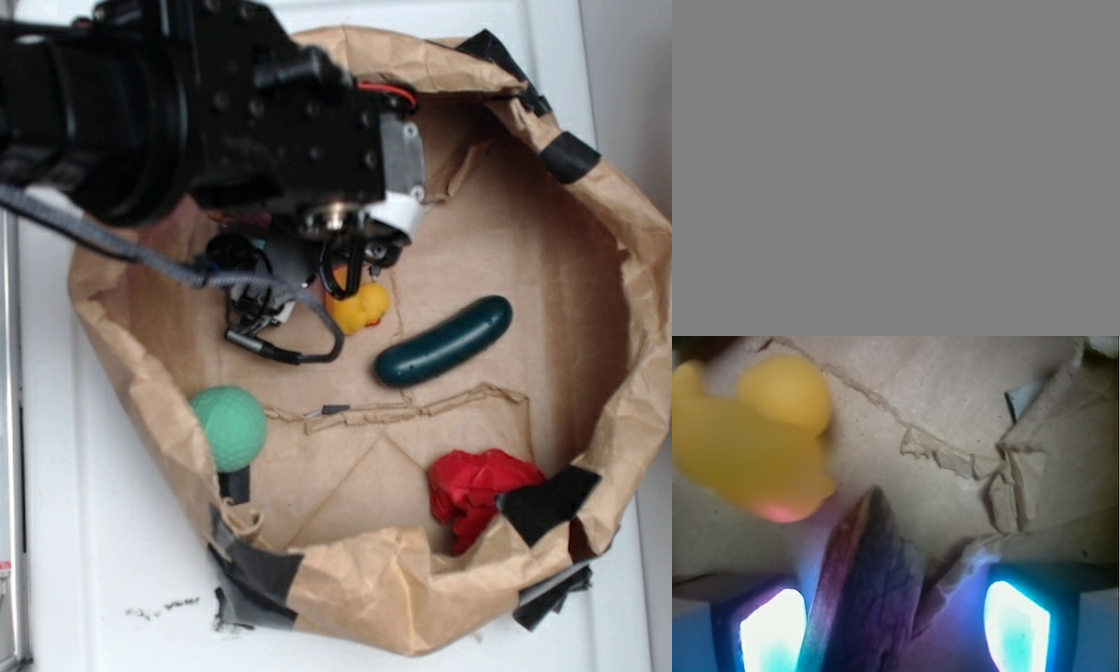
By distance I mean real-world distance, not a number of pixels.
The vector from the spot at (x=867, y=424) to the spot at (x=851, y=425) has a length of 0.006 meters.
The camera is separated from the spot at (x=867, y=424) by 0.077 meters.
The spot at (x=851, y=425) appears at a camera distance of 0.078 meters.
